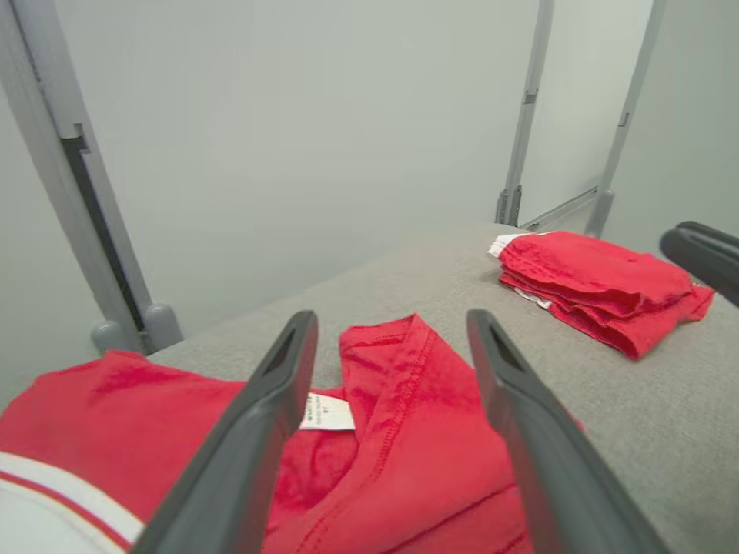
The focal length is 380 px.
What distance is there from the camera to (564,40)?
1.01 meters

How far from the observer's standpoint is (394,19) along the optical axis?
0.68 meters

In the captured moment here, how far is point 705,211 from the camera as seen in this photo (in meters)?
0.87

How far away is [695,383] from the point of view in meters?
0.28

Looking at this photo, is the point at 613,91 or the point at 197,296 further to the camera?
the point at 613,91

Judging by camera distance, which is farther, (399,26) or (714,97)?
(714,97)

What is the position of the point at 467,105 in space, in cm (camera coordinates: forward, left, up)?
(89.5, -23.5, 40.7)

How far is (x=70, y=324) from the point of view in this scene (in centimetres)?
54.3

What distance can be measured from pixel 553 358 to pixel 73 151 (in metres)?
0.58

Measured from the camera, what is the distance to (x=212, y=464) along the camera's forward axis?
0.07m

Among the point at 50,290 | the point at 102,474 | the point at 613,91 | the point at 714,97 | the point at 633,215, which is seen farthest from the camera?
the point at 613,91

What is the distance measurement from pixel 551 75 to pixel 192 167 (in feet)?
3.26

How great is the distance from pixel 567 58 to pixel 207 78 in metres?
1.00

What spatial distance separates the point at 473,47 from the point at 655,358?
782 millimetres

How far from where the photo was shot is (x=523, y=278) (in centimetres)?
39.5

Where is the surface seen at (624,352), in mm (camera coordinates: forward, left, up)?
(308, -223, -65)

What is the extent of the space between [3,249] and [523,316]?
23.44 inches

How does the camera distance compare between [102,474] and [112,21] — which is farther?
[112,21]

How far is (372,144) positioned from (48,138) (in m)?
0.49

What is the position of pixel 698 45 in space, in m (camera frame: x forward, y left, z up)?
(0.768, -0.730, 0.520)

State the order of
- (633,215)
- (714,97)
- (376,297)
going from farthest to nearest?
(633,215)
(714,97)
(376,297)

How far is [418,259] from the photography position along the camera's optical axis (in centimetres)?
48.0

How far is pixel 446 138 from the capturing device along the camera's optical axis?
2.925 ft
